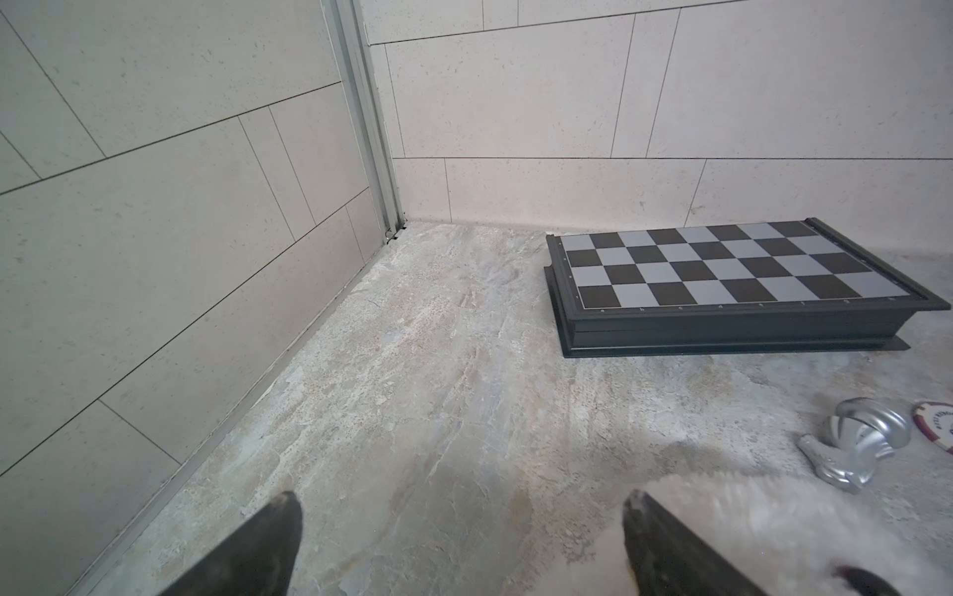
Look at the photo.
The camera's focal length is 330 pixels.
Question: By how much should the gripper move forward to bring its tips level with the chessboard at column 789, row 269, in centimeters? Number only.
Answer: 19.0

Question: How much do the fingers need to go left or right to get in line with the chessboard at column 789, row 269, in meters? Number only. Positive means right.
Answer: +0.269

